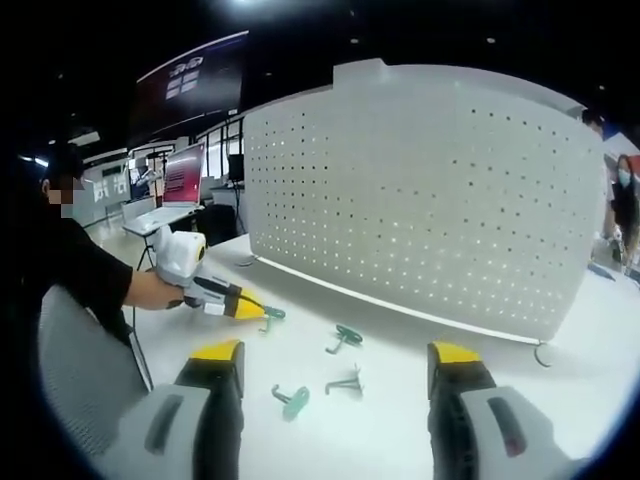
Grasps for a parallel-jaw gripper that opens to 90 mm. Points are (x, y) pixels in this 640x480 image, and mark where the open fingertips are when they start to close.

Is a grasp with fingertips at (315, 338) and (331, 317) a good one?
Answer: No

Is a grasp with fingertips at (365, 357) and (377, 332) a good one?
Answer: No

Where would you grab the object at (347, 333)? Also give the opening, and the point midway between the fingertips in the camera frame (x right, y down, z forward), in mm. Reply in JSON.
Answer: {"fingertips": [[340, 349], [356, 326]], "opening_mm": 55, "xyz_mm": [25, 135, 290]}

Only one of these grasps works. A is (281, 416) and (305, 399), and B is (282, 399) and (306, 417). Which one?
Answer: B

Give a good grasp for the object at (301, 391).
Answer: [[287, 396], [310, 411]]

